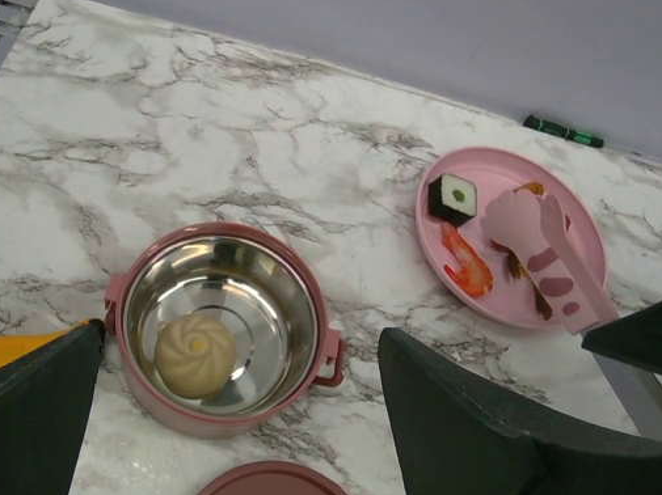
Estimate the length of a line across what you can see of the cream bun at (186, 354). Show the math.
Real span: about 5.8 cm
Edges: (154, 346), (233, 366)
Span in pixels = sqrt((233 - 154)^2 + (366 - 346)^2) = 81 px
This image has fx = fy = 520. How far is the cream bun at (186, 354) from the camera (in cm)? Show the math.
Distance from the camera = focal length * real span / span in pixels = 520 * 5.8 / 81 = 37.2 cm
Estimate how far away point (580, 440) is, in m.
0.070
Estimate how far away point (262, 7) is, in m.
0.534
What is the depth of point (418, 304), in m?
0.461
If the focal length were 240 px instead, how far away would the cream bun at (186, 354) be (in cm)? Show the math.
Distance from the camera = focal length * real span / span in pixels = 240 * 5.8 / 81 = 17.2 cm
